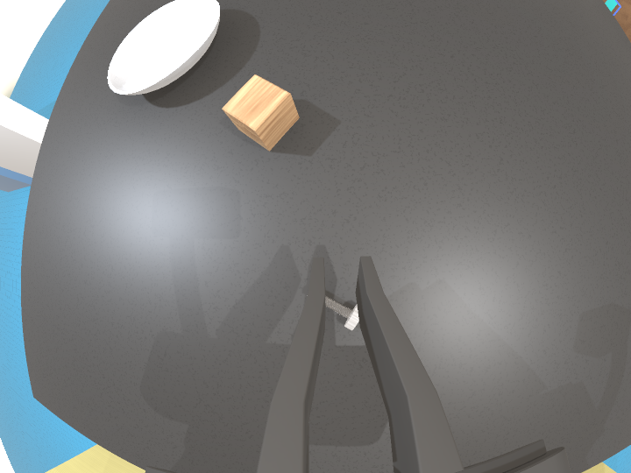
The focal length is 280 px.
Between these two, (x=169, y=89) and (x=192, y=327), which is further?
(x=169, y=89)

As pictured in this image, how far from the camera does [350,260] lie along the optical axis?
15.9 cm

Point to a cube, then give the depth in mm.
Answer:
(262,111), 145 mm

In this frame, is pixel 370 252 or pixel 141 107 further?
pixel 141 107

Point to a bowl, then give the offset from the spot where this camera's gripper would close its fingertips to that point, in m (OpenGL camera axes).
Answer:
(164, 46), offset (-0.157, 0.200, -0.081)

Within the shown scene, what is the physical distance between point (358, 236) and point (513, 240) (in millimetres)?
101

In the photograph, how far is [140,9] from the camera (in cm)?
22.9

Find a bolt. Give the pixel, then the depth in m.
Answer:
(346, 312), 0.147 m

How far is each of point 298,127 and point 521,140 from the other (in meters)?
0.157

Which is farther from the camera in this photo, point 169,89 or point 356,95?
point 169,89

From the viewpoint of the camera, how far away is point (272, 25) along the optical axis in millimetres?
190

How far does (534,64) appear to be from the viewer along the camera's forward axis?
157mm

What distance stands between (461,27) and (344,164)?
0.170m

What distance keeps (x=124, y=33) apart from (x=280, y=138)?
11.28 inches

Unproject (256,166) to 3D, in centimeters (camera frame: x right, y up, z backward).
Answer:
(-3.8, 4.5, -17.4)

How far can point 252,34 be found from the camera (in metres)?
0.191

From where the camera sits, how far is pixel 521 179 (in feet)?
0.492

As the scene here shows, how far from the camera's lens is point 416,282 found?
152 mm

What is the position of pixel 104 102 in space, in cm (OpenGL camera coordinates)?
(-21.6, 13.8, -20.8)

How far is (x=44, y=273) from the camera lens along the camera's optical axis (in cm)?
19.5
